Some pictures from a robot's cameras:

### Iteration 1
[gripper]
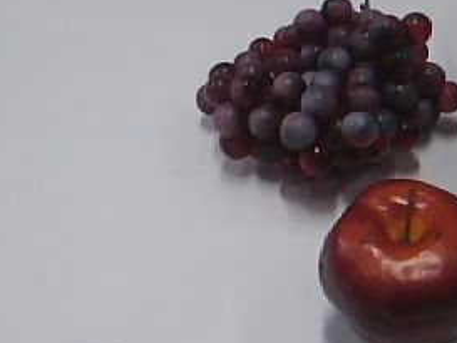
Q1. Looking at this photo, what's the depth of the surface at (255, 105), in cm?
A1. Roughly 42 centimetres from the viewpoint.

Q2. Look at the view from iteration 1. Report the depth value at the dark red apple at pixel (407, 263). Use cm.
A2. About 31 centimetres.

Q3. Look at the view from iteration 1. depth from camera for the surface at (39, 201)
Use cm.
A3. Close to 44 centimetres.


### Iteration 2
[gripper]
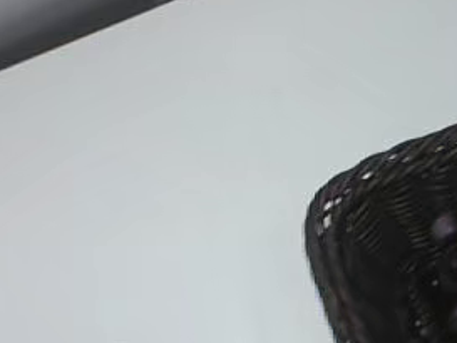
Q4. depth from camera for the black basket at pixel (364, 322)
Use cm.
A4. The black basket at pixel (364, 322) sits about 34 centimetres away.

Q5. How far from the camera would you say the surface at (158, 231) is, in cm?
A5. About 48 centimetres from the camera.

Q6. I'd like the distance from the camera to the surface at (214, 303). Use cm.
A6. 46 centimetres, roughly.

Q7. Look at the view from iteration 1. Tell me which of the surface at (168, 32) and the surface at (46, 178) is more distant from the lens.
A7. The more distant is the surface at (168, 32).

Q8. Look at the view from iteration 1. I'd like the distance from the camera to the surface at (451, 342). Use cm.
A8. Roughly 33 centimetres.

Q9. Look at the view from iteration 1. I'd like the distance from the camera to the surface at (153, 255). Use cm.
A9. Its depth is about 41 centimetres.

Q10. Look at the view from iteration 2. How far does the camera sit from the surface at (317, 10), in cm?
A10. The surface at (317, 10) sits about 50 centimetres away.

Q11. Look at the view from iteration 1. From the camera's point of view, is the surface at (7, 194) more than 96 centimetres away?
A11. no

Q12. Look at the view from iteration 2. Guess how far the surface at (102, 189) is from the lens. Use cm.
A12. The camera is 50 centimetres from the surface at (102, 189).

